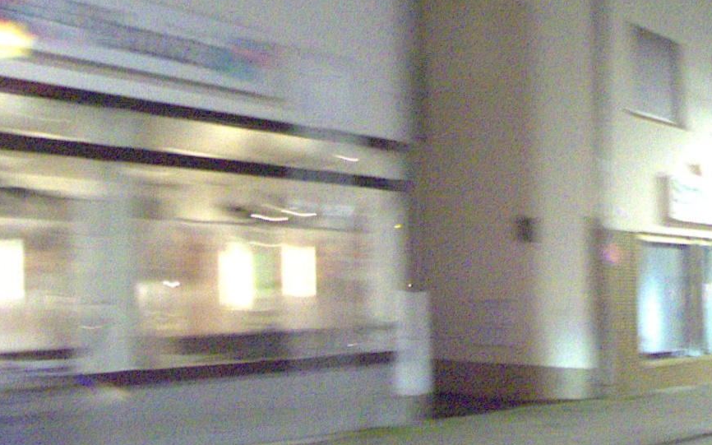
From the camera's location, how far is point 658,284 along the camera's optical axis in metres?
13.4

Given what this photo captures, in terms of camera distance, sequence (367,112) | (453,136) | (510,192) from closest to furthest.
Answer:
(367,112) < (510,192) < (453,136)

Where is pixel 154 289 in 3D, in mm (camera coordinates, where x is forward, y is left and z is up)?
(7510, 1852, -598)

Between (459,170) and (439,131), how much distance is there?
854 mm

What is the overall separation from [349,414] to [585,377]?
4.63 meters

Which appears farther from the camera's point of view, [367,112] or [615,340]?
[615,340]

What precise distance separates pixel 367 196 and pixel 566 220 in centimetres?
390

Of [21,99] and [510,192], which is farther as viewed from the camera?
[510,192]

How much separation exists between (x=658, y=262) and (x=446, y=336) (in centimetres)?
367

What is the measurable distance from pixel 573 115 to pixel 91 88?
7.49m

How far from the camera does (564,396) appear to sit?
12.0 metres

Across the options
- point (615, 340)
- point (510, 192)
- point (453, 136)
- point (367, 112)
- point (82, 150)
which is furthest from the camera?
point (453, 136)

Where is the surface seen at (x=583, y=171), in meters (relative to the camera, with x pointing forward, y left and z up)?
(11.99, -3.32, 0.71)

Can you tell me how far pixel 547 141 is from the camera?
12467 mm

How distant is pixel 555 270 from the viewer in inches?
483

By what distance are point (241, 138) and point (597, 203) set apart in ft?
18.8

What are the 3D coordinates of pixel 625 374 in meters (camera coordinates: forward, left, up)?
(12.15, -4.05, -2.21)

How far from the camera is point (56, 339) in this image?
6.87 m

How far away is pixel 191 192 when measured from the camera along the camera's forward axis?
1181 cm

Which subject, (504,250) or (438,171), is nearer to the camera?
(504,250)

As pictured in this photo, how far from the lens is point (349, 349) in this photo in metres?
8.84

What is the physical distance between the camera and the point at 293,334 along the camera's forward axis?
380 inches

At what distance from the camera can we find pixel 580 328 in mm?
11867
